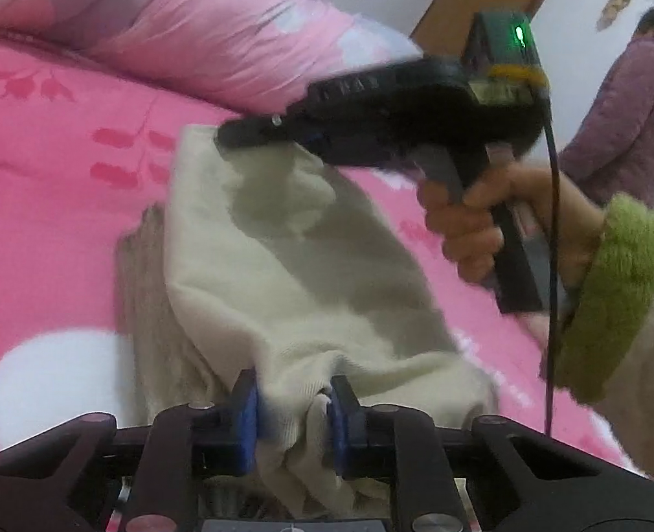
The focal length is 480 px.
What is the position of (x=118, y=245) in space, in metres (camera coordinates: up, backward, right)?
(0.013, -0.289, -0.132)

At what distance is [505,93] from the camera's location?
23.1cm

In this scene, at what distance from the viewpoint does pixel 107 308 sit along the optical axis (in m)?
0.238

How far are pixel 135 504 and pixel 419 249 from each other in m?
0.649

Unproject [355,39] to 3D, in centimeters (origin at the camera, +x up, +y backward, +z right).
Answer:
(40.3, -80.5, 5.6)

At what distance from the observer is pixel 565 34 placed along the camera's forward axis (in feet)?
6.009

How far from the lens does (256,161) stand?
0.257 meters

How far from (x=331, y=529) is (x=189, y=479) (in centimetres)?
2.4

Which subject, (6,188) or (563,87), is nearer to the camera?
(6,188)

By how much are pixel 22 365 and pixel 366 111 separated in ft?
0.675

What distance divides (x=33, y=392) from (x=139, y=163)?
30.0 centimetres

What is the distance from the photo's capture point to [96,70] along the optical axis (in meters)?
0.552

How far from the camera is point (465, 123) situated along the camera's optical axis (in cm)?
24.5

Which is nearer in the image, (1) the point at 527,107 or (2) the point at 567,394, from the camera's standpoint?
(1) the point at 527,107

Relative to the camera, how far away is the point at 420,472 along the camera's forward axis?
2.98 inches

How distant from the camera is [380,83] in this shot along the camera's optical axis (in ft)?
0.768

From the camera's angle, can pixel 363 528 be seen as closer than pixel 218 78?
Yes

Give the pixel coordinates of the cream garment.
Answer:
(293,268)
